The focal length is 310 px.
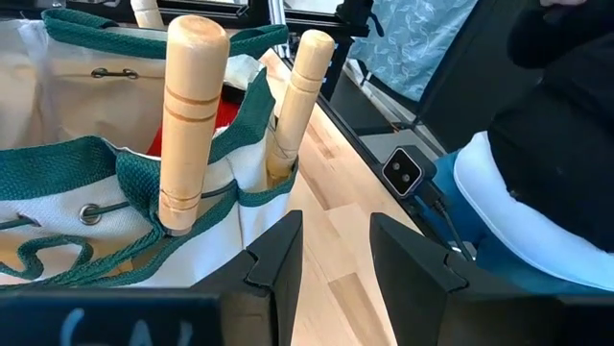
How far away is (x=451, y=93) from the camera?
196.0cm

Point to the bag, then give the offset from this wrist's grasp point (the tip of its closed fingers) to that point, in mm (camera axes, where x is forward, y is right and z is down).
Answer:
[66,221], offset (24, -116, 1)

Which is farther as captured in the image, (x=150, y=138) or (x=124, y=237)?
(x=150, y=138)

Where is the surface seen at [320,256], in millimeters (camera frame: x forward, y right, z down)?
(287, 11, 74)

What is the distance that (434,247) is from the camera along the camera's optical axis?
7.7 cm

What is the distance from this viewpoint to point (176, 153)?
0.363 ft

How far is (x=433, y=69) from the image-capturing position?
2.023 m

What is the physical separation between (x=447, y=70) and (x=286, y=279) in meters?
2.182

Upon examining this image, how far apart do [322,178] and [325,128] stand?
99 mm

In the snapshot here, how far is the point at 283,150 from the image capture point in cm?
19.3

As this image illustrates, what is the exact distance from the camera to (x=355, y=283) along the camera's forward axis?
27.8cm

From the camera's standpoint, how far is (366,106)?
2.213 m

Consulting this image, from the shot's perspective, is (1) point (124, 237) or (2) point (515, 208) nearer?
(1) point (124, 237)

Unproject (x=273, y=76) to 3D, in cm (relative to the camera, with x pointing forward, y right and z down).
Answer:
(49.2, -5.6, -15.7)

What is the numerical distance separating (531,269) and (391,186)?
43.6 cm

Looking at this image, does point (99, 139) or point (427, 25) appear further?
point (427, 25)

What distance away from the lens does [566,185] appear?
19.41 inches

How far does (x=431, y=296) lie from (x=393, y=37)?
7.743ft
